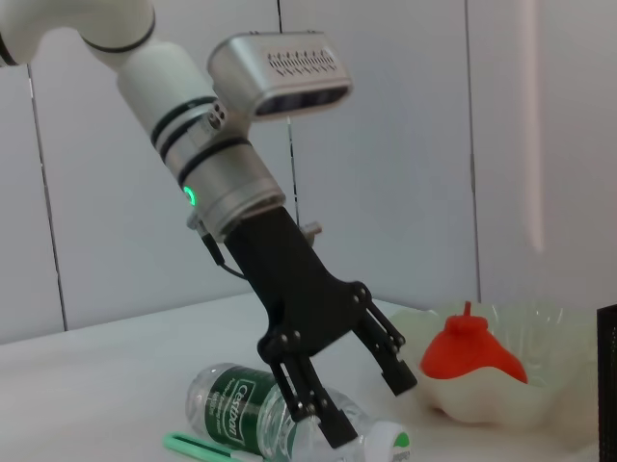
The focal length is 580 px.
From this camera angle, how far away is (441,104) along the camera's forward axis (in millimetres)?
732

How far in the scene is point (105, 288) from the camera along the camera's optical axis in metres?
0.887

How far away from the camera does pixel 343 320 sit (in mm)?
349

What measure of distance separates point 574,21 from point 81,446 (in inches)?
23.37

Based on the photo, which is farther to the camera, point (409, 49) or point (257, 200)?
point (409, 49)

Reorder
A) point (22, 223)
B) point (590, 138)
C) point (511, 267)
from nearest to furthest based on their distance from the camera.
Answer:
point (590, 138)
point (511, 267)
point (22, 223)

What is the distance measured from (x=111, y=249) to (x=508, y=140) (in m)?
0.586

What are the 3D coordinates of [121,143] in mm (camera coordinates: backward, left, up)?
(-878, 288, 132)

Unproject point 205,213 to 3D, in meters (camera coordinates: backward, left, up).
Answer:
(-0.356, 0.066, 0.012)

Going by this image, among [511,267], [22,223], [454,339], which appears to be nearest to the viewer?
[454,339]

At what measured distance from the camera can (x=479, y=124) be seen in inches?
27.14

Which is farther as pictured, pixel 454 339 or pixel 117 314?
pixel 117 314

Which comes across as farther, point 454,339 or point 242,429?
point 454,339

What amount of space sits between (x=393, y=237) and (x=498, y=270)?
18.1cm

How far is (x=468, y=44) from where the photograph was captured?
0.684 m

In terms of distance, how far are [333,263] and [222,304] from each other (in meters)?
0.195

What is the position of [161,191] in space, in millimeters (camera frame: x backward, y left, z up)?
(-913, 239, 64)

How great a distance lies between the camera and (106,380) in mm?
633

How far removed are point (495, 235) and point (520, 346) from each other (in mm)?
166

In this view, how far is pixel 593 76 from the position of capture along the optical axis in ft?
1.865

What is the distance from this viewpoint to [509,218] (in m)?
0.678

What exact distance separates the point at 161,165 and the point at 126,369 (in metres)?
0.358

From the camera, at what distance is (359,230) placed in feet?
2.971
